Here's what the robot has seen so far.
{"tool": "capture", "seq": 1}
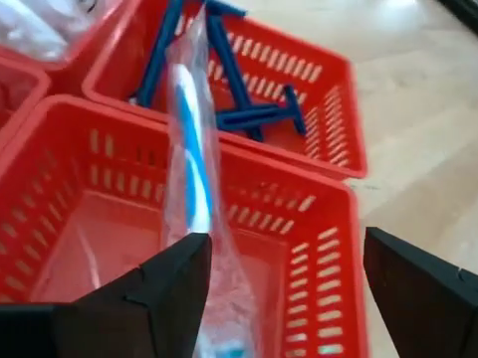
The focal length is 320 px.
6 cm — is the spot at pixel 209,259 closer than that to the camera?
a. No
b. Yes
a.
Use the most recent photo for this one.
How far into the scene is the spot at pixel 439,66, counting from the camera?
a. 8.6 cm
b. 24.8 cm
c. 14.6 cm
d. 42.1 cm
d.
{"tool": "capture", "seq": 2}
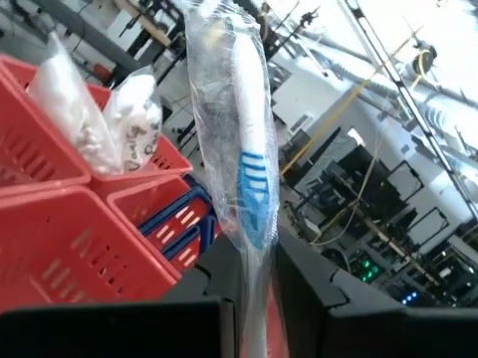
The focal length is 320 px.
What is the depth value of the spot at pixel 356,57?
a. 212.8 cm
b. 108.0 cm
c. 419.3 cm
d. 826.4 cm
c.
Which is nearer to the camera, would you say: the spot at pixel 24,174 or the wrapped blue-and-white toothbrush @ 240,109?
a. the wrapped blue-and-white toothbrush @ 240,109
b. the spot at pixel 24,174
a.
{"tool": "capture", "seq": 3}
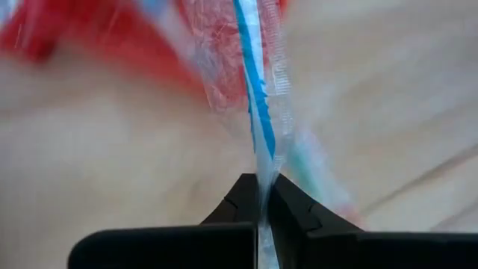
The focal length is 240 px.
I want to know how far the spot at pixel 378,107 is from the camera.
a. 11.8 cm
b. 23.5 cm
b.
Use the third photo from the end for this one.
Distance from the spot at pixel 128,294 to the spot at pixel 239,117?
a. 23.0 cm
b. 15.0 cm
b.
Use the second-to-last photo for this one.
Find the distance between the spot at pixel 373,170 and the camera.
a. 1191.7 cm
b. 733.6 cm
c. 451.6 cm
c.
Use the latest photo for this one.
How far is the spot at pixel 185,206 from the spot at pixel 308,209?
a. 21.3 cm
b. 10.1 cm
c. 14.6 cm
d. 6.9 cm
c.
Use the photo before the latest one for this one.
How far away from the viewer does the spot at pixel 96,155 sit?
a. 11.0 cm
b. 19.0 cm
b.
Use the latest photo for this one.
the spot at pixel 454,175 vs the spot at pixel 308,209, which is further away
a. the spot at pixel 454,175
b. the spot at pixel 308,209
a.
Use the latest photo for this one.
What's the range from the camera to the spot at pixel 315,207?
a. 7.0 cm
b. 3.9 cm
a.
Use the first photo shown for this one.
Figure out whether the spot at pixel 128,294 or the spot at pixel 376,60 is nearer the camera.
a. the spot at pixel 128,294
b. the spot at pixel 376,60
a.
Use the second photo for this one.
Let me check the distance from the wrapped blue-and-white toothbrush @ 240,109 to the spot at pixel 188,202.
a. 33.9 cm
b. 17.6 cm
b.
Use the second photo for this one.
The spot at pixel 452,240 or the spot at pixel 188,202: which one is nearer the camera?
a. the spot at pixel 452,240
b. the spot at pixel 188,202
b.
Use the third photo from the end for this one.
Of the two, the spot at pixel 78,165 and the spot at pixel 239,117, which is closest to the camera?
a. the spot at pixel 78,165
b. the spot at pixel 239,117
a.
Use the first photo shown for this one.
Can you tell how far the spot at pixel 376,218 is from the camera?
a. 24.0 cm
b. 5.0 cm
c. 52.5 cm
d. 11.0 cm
a.
